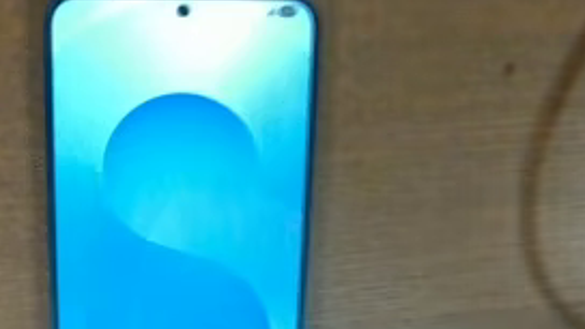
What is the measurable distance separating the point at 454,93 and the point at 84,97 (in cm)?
11.0

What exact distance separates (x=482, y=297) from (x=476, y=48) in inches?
3.15

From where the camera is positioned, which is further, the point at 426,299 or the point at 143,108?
the point at 426,299

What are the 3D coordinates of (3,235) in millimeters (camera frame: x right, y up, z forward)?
(-87, -21, 200)

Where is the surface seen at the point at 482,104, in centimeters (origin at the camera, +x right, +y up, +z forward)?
(5.6, 1.8, 22.2)

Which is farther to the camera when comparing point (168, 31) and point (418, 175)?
point (418, 175)

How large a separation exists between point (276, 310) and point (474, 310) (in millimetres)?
67

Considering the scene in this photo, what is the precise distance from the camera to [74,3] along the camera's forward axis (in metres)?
0.181

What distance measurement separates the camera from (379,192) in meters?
0.221

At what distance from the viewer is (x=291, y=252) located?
21.0 centimetres

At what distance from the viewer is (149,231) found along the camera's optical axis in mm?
200

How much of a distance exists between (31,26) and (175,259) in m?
0.079

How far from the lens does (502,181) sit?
22.9 centimetres

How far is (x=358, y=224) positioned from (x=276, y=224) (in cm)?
2.9

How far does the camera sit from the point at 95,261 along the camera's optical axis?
0.199 metres

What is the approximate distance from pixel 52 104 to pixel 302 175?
7.4 centimetres

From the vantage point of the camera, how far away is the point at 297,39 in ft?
0.642

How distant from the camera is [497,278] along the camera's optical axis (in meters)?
0.237

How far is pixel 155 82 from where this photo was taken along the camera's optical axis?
0.625ft

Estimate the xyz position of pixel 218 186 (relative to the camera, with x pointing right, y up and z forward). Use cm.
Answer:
(-2.2, -0.6, 20.1)
